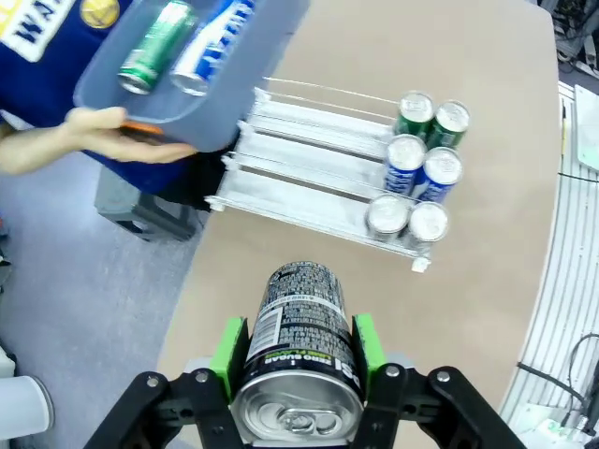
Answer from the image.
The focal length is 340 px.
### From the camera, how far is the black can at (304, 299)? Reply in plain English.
The camera is 147 mm from the black can at (304, 299).

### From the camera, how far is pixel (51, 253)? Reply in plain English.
The camera is 1723 mm from pixel (51, 253).

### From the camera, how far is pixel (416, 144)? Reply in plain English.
The camera is 415 mm from pixel (416, 144).

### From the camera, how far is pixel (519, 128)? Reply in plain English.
The camera is 530 mm from pixel (519, 128).

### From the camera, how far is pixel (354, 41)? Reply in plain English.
The camera is 626 mm from pixel (354, 41).

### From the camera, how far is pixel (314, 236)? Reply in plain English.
The camera is 558 mm from pixel (314, 236).

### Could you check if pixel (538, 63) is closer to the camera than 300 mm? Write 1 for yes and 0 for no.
0

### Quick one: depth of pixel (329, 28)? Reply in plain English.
645 mm.

